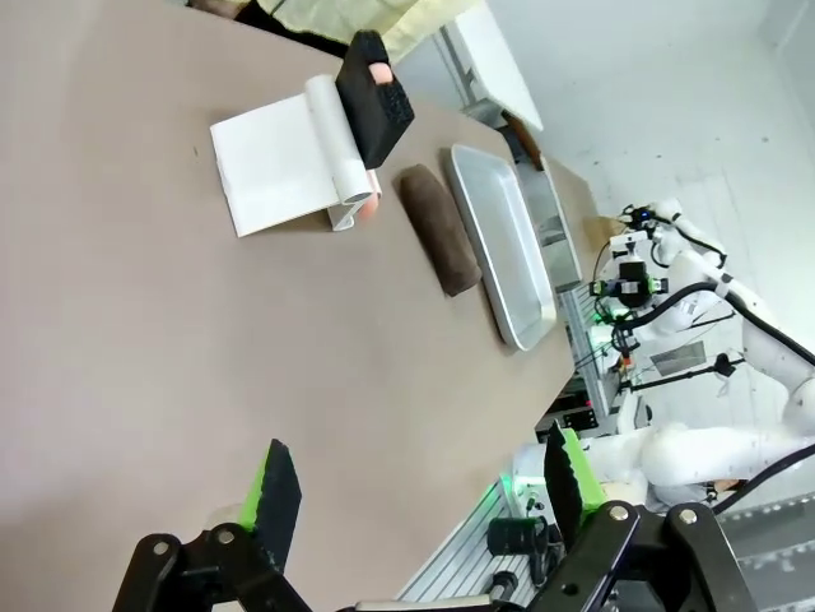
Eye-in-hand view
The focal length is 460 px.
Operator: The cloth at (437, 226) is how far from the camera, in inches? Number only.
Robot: 23.0
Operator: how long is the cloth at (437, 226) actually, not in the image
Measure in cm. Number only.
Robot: 18.3
